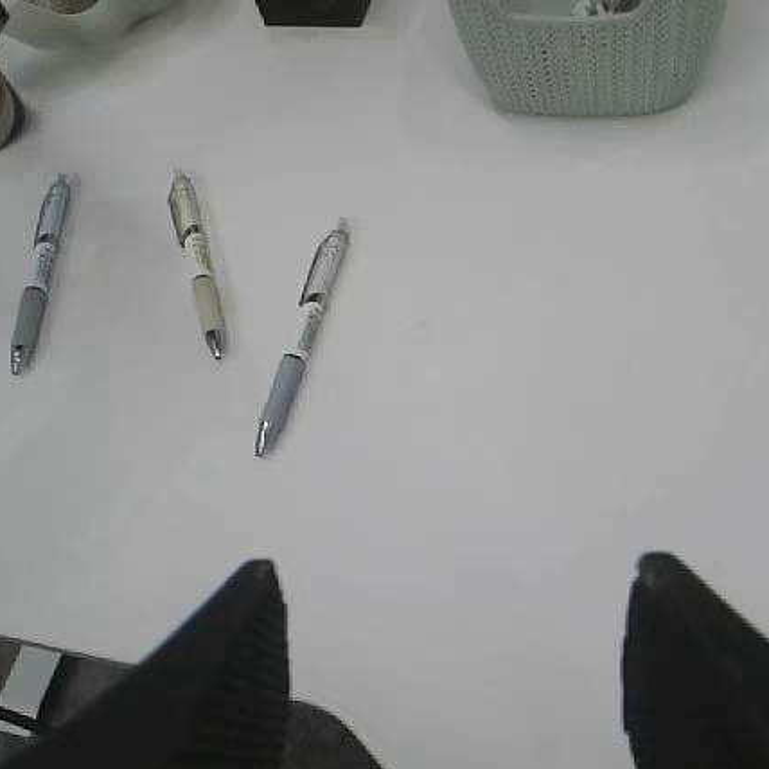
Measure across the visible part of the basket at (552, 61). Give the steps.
True size: about 12.7 cm
Opposite edges: (469, 58), (707, 58)
Size in the image = 707 - 469 = 238 px
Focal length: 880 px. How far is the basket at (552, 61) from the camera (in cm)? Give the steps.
Distance from the camera = focal length * true size / size in the image = 880 * 12.7 / 238 = 47.0 cm
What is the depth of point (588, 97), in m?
0.491
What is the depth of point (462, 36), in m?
0.482
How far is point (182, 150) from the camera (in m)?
0.560
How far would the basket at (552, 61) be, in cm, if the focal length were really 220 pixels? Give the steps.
Distance from the camera = focal length * true size / size in the image = 220 * 12.7 / 238 = 11.7 cm
